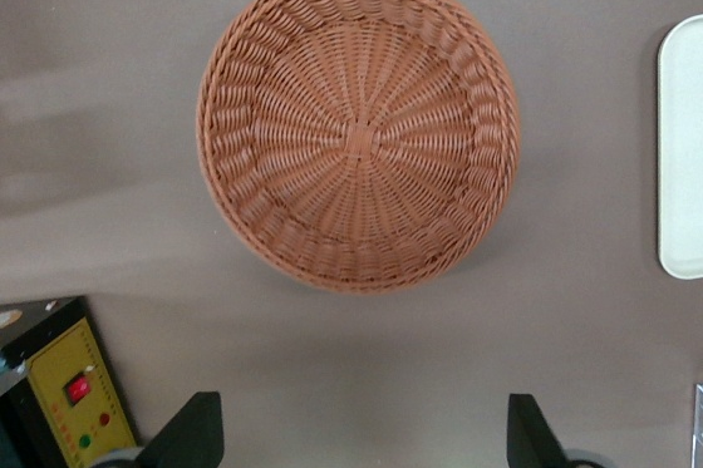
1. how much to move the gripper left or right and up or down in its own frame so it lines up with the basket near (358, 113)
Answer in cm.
It's 3.1cm left and 12.6cm up.
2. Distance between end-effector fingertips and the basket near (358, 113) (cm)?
Looks like 35.3cm.
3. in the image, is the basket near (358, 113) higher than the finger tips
Yes.
